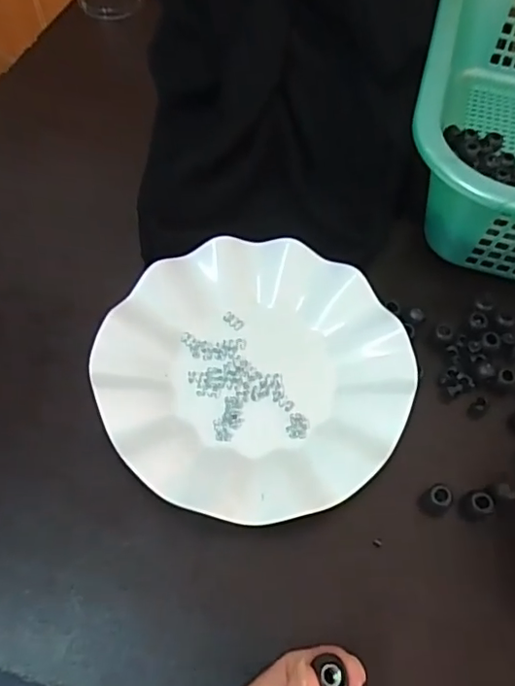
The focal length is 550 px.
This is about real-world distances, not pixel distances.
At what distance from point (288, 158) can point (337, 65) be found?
6.6cm

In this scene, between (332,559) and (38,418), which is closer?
(332,559)

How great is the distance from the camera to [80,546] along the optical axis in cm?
30.7

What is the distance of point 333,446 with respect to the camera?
0.322 meters

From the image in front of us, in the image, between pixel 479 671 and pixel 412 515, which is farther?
pixel 412 515

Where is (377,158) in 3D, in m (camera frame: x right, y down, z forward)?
(0.081, -0.125, 0.372)

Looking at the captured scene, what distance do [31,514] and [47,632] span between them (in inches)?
2.52

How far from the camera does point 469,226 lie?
0.355 metres

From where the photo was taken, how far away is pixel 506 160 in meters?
0.433

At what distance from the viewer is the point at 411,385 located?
0.332 m

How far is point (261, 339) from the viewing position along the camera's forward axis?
0.362m

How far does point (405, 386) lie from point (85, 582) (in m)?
0.212

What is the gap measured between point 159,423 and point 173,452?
2.2 centimetres

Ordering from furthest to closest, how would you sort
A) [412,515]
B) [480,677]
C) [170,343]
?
1. [170,343]
2. [412,515]
3. [480,677]

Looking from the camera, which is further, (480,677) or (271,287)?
(271,287)

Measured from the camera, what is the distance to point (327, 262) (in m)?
0.374

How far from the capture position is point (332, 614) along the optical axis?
0.290 meters

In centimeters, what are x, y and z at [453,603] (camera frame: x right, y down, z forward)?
(10.4, 13.9, 29.2)

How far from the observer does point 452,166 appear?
31.0 cm

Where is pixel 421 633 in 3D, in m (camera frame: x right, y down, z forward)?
(0.085, 0.151, 0.285)

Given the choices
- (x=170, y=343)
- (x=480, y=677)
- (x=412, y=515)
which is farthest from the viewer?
(x=170, y=343)

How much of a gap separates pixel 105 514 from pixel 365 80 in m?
0.317

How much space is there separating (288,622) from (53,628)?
0.395ft
